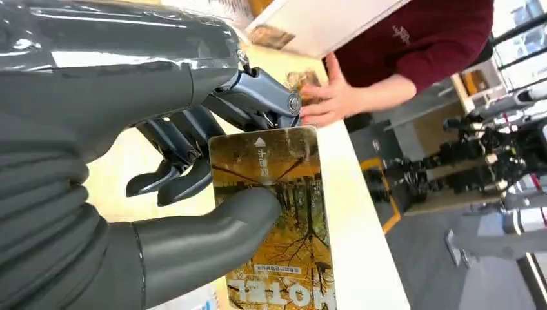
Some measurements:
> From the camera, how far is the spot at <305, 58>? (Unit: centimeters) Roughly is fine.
49 centimeters.
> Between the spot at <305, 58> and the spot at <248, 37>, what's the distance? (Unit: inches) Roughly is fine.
6 inches.
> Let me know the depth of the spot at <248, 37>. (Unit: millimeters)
376 millimeters.
